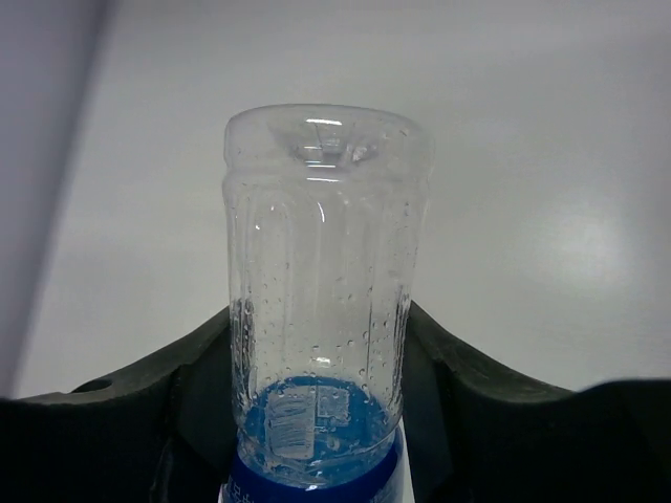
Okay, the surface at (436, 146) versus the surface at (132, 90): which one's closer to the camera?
The surface at (436, 146)
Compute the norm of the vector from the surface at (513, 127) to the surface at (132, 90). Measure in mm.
410 mm
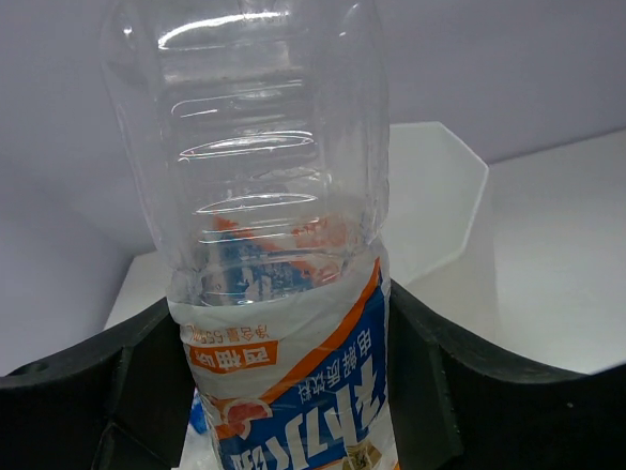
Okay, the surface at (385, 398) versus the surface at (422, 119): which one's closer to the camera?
The surface at (385, 398)
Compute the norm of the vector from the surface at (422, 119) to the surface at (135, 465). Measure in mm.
667 mm
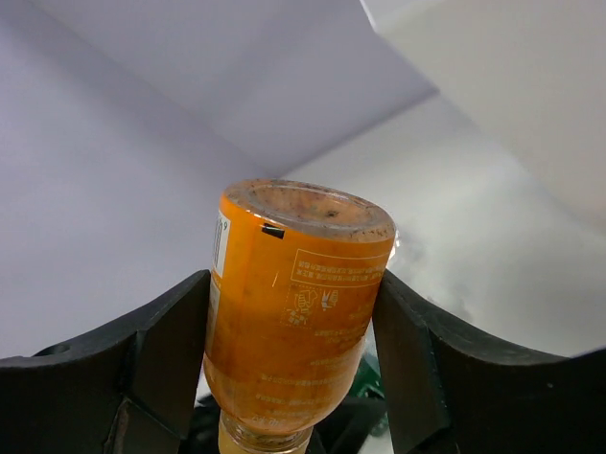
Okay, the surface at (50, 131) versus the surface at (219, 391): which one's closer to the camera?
The surface at (219, 391)
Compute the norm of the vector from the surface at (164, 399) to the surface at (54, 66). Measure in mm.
892 mm
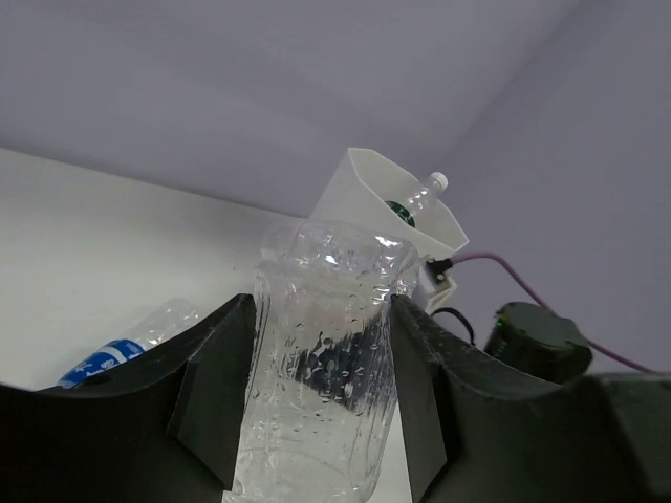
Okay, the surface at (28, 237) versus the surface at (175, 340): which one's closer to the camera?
The surface at (175, 340)
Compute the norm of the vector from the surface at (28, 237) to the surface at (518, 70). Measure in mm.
979 mm
